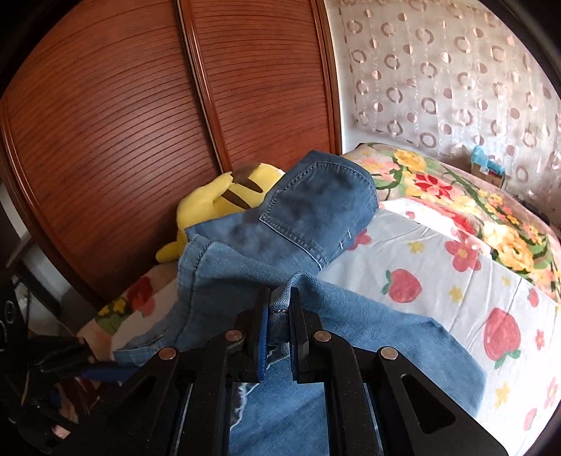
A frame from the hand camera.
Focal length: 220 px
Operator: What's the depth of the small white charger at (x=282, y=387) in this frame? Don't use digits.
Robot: Not in this picture.
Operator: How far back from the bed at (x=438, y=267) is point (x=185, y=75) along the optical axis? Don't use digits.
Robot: Two hundred thirty-nine millimetres.
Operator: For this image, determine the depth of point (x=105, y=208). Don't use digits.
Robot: Four hundred seventy-five millimetres.
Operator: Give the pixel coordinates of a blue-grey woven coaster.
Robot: Blue-grey woven coaster not visible.
